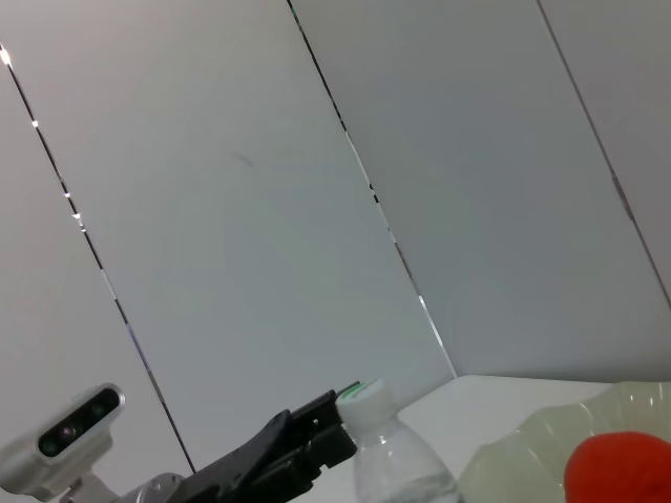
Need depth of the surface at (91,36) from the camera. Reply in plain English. The surface at (91,36) appears at a camera distance of 34.5 in.
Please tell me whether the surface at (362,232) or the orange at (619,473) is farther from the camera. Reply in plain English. Of the surface at (362,232) and the orange at (619,473), the camera is farther from the surface at (362,232).
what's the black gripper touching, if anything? the top of a plastic bottle
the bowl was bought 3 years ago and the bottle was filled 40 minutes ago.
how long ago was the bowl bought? the bowl was bought 3 years ago.
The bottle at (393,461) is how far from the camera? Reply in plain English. The bottle at (393,461) sits 14.2 in from the camera.
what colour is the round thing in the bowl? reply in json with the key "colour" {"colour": "red"}
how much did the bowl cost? can't tell from the photo
